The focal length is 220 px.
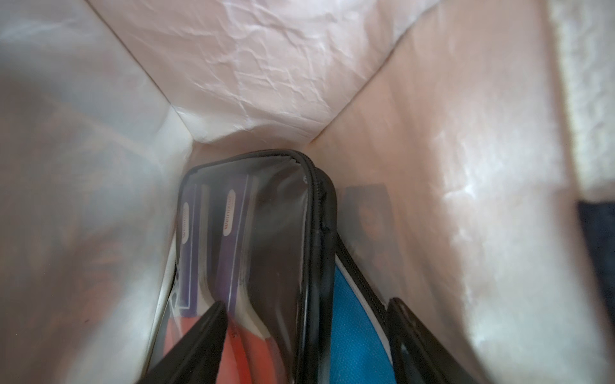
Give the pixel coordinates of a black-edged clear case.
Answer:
(266, 233)

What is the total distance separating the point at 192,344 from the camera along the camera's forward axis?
7.0cm

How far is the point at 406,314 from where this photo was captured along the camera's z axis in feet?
0.270

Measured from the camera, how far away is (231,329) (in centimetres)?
17.9

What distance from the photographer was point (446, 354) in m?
0.065

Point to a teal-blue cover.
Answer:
[356, 315]
